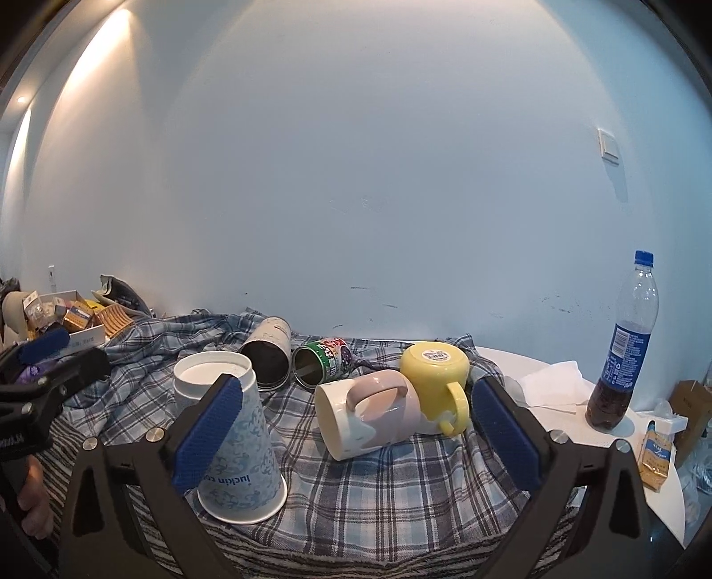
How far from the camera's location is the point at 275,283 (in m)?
0.593

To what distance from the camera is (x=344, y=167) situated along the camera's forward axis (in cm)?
52.3

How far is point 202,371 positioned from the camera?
0.168m

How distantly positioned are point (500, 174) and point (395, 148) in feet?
0.785

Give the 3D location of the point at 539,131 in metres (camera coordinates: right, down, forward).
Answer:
(0.442, -0.398, 0.454)

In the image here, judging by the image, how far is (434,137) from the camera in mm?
491

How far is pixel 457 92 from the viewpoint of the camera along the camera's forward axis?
1.495ft

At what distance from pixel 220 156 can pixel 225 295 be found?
13.44 inches

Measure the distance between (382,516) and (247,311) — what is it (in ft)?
1.718

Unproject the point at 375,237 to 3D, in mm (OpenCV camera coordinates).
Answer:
(42, -124, 553)

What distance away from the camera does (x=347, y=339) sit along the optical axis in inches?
23.11

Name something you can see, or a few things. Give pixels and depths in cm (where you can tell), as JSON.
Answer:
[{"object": "bench", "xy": [525, 361], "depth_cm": 46.7}, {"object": "paper cup", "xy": [236, 450], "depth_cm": 15.5}, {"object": "cola bottle", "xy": [623, 352]}, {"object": "steel tumbler", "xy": [269, 356], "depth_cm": 41.2}, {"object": "green can", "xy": [323, 361], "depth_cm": 37.4}, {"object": "pink mug", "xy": [370, 410], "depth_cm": 24.2}]

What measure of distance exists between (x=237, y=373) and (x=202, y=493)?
12.4cm

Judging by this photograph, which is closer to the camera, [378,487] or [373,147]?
[378,487]

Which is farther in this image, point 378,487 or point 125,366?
point 125,366

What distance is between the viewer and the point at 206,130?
514 millimetres

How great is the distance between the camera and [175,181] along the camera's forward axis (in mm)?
550

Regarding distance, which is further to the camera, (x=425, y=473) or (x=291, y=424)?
(x=291, y=424)
